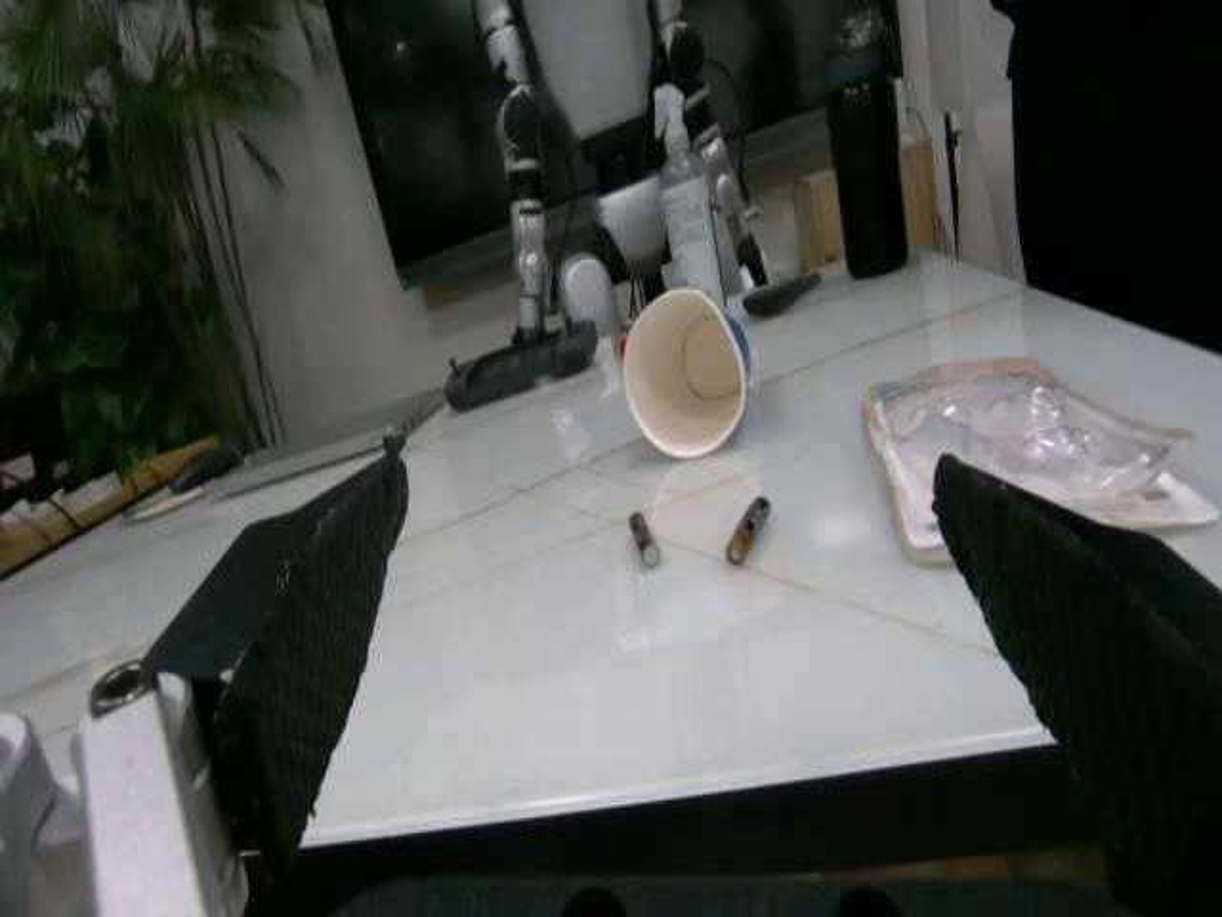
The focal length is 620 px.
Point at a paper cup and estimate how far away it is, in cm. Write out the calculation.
Pixel: (686, 371)
Edge pixels: (627, 400), (739, 351)
Span in the image = sqrt((739 - 627)^2 + (400 - 351)^2) = 122 px
True span ≈ 8.5 cm
Depth = focal length * true span / span in the image = 620 * 8.5 / 122 = 43.2 cm
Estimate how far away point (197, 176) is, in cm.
269.1
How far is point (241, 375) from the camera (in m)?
2.79
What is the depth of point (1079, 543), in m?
0.09
